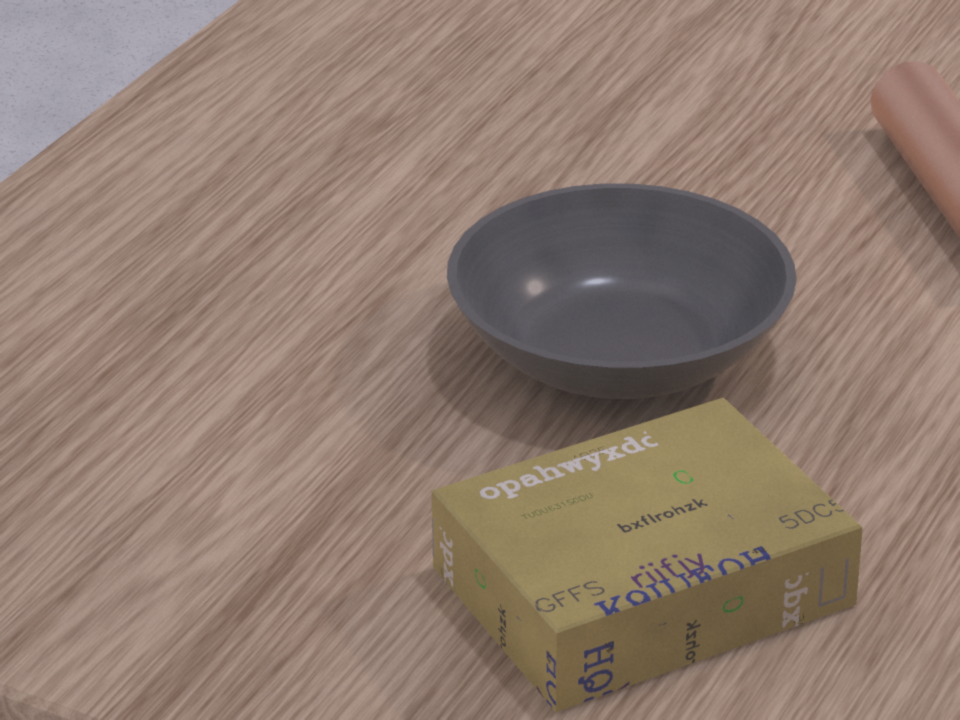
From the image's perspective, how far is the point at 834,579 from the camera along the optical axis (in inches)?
29.88

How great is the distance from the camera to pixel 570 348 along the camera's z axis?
2.850 ft

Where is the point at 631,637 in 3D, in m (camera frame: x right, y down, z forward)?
(0.039, 0.072, 0.732)

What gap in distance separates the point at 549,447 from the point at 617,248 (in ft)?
0.308

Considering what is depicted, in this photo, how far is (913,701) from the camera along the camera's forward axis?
73.6cm

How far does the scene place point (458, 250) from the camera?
2.849 ft

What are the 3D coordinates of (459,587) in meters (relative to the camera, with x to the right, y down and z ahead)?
(-0.006, 0.062, 0.770)

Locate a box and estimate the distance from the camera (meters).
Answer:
[643,551], 0.745 meters

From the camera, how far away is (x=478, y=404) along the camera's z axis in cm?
85.1

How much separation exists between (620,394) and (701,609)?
0.356ft

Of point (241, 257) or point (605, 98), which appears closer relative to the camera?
point (241, 257)

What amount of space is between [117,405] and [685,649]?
0.205 meters

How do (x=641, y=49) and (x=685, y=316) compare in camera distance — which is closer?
(x=685, y=316)

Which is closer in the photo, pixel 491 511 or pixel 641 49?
pixel 491 511

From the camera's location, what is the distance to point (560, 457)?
30.72 inches

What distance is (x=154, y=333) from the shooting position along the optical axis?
2.904 feet

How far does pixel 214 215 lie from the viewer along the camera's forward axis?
3.100 feet

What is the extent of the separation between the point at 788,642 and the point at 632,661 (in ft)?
0.154
